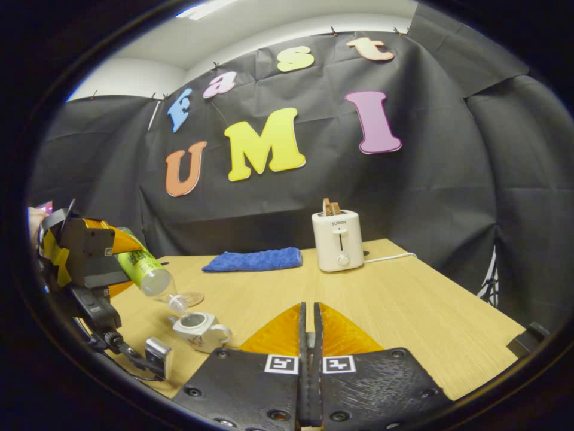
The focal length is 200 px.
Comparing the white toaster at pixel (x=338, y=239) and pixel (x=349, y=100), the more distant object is pixel (x=349, y=100).
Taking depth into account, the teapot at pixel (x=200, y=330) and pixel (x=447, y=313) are 0.348 meters apart.
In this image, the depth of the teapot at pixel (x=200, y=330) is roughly 0.181 meters.
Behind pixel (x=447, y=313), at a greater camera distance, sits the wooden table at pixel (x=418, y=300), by 0.067 meters.
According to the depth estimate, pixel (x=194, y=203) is 0.875 meters from the camera.
